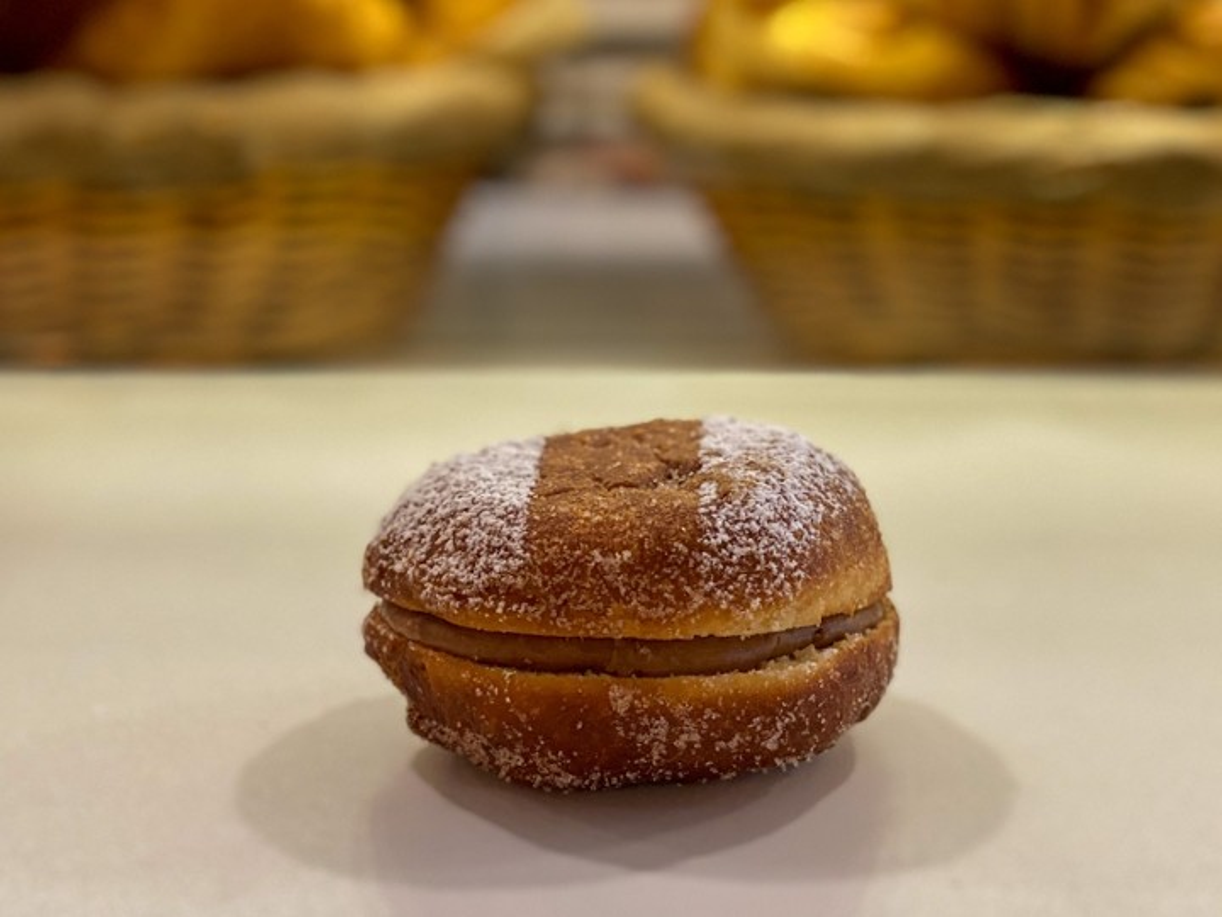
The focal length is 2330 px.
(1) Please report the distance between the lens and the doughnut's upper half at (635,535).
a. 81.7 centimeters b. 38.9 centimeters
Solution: b.
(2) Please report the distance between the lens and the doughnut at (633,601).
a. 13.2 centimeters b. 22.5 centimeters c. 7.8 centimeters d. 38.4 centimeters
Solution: d.
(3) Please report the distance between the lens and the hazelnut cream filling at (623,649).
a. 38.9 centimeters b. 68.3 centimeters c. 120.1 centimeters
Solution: a.
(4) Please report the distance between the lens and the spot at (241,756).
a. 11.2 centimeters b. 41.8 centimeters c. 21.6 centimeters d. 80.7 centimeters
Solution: b.
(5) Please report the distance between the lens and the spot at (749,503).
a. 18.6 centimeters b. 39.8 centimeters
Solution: b.
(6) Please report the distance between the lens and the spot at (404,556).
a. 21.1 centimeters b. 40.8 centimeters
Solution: b.
